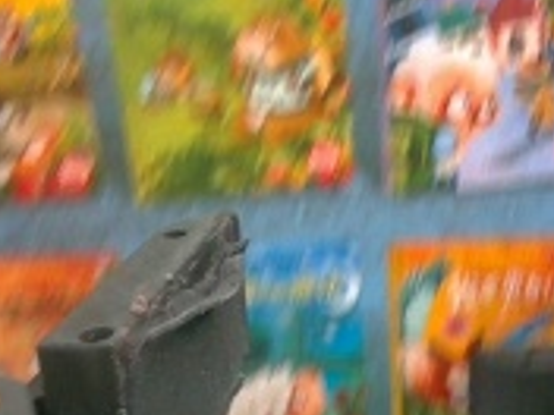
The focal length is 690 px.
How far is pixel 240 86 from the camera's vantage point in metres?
0.13

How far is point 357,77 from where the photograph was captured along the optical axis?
0.13 m

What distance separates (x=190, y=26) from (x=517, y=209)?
71 millimetres

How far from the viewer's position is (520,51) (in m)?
0.12

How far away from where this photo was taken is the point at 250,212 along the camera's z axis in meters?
0.14

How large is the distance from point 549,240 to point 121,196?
8.5 cm

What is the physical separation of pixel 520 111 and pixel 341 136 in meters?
0.04

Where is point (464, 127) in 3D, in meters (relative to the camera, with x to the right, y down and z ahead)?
(0.036, -0.016, 0.129)

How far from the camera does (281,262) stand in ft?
0.46

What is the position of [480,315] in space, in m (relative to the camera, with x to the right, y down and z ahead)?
(0.042, 0.022, 0.135)

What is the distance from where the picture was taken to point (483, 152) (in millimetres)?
129

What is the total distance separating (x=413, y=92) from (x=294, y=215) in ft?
0.11

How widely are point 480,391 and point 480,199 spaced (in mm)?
39

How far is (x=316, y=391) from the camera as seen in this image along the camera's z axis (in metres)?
0.14

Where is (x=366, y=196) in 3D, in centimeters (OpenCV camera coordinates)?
(1.8, -0.2, 13.4)

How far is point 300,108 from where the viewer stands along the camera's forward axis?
5.20 inches

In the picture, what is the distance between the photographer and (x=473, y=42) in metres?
0.12

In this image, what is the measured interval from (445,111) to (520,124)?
15 millimetres
